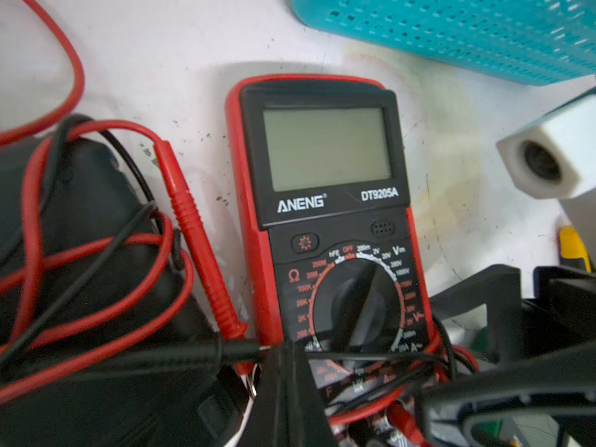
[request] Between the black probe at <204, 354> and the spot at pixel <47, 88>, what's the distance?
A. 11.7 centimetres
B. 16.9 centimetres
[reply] A
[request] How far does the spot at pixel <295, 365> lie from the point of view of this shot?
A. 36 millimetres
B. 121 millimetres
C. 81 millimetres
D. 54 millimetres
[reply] C
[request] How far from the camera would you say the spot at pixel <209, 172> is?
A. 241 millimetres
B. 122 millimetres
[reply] B
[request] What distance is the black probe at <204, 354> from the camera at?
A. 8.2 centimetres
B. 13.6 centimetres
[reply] A
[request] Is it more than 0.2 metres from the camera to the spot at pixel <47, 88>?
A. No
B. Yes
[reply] A
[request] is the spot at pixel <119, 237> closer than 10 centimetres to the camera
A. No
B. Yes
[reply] B
